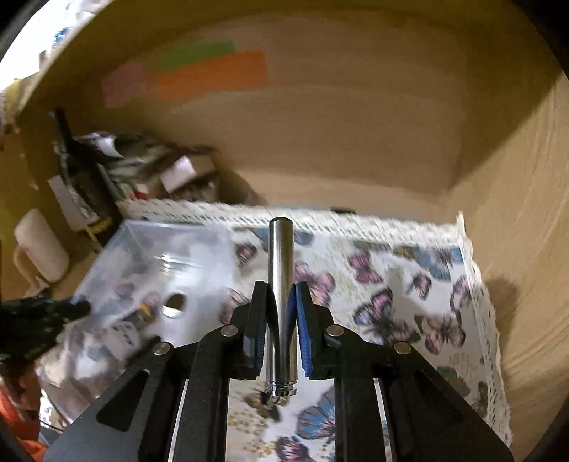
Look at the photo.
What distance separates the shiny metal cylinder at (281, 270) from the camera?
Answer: ~11.6 cm.
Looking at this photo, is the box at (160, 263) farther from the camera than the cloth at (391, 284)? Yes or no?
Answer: Yes.
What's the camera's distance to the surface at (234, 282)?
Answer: ~26.6 cm.
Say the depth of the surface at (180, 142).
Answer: ~36.6 cm.
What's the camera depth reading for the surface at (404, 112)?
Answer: ~24.6 cm.
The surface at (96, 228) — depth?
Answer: ~29.5 cm.
